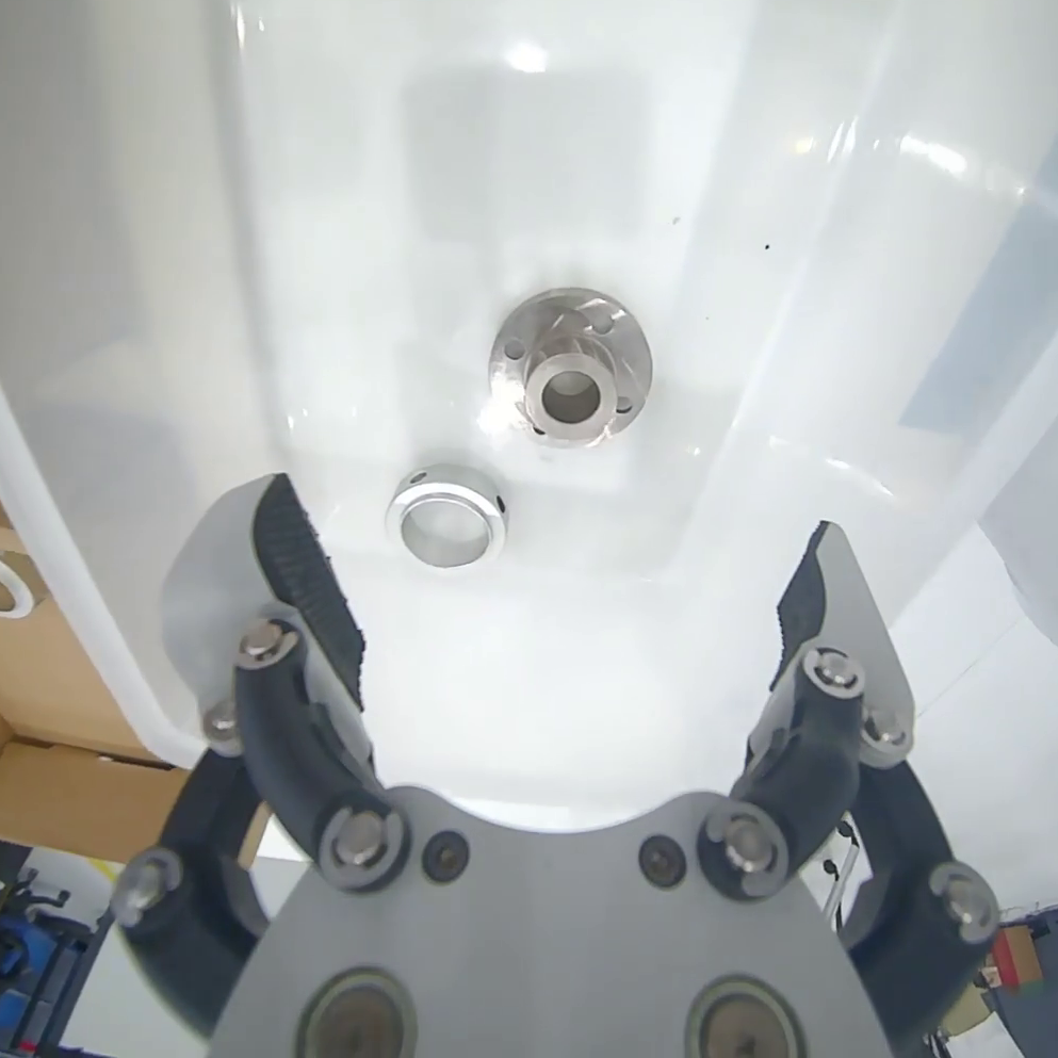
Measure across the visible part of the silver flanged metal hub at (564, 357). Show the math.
True size ≈ 5.5 cm
Opposite edges: (519, 306), (625, 427)
Size in pixels = √((625 − 519)² + (427 − 306)²) = 161 px
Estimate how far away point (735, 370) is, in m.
0.181
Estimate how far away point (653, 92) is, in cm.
13.4
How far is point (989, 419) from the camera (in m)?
0.190
